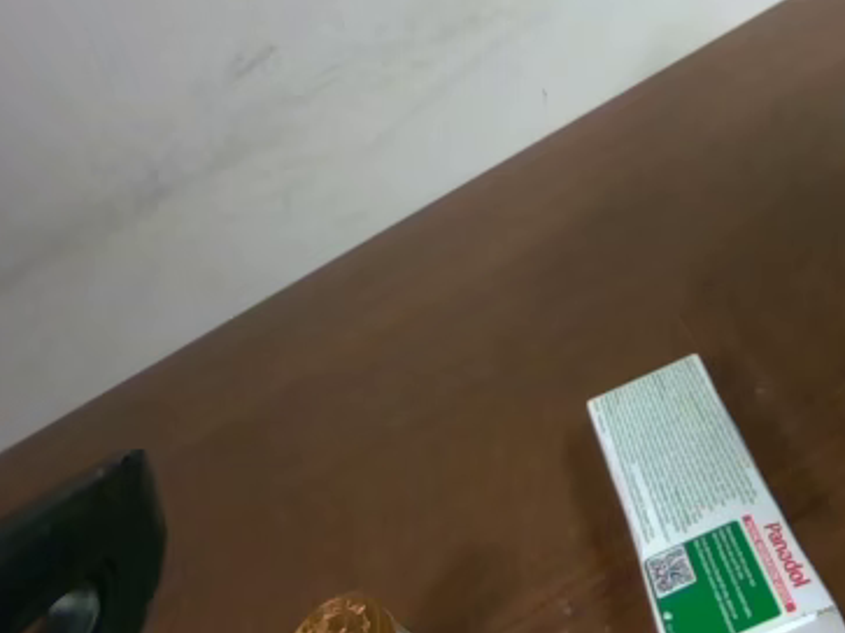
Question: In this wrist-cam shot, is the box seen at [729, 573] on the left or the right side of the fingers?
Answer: right

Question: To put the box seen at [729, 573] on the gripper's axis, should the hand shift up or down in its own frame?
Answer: down

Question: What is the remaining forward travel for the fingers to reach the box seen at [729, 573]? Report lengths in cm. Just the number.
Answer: 8.8

